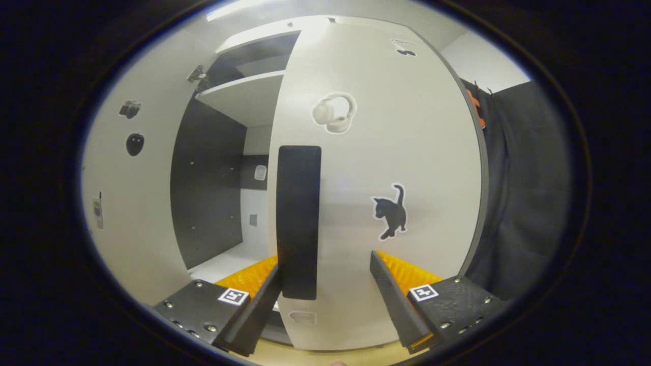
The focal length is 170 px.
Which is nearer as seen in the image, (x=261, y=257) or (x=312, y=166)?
(x=312, y=166)

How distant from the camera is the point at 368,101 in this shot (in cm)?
13.3

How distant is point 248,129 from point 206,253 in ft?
1.450

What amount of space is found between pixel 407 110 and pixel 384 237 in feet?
0.462

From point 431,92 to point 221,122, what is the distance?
17.88 inches

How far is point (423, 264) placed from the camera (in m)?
0.130

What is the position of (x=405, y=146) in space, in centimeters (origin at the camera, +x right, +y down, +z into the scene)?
(7.3, -4.2, 13.2)

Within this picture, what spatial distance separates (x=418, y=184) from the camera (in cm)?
13.1

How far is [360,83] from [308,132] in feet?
0.279

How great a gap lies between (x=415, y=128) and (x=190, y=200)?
1.323ft

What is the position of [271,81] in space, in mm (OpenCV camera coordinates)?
(-99, -219, 224)

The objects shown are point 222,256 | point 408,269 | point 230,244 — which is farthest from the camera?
point 230,244

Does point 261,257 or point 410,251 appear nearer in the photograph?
point 410,251

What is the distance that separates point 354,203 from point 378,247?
2.06 inches

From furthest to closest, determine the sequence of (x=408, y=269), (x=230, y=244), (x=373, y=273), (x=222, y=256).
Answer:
1. (x=230, y=244)
2. (x=222, y=256)
3. (x=373, y=273)
4. (x=408, y=269)

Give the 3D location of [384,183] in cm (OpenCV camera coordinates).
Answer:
(5.0, -0.3, 13.2)

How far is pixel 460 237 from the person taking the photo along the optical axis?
5.04 inches

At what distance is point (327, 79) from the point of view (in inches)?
5.32

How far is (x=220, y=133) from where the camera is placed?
340 millimetres

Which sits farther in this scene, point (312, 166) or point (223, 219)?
point (223, 219)

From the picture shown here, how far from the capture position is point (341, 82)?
134 millimetres

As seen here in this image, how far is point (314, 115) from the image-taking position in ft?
0.443

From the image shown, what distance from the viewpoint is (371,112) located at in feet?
0.436
